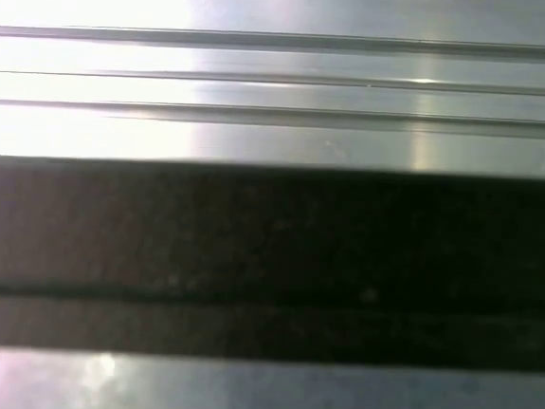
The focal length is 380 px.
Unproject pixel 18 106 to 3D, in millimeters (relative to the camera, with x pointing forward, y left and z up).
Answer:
(201, 136, 52)

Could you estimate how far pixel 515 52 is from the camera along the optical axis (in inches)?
7.48

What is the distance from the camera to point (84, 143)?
197mm

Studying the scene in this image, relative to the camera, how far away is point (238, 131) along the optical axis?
0.196 metres

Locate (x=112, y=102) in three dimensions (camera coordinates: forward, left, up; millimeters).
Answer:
(199, 85, 54)

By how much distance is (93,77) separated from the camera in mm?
200

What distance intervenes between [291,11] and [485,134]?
0.117 meters

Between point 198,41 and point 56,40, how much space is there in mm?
76

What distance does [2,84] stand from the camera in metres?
0.199

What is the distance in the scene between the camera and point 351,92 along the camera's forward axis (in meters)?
0.197

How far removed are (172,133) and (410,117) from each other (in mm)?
124

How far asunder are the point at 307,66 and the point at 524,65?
11.0cm

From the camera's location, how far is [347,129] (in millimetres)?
193

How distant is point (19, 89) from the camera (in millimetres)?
199

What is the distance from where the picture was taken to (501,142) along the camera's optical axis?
188 mm

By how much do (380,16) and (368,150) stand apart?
0.069 m

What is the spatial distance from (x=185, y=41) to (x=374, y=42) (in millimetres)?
98

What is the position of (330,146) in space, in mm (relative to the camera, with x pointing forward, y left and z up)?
(192, -29, 29)
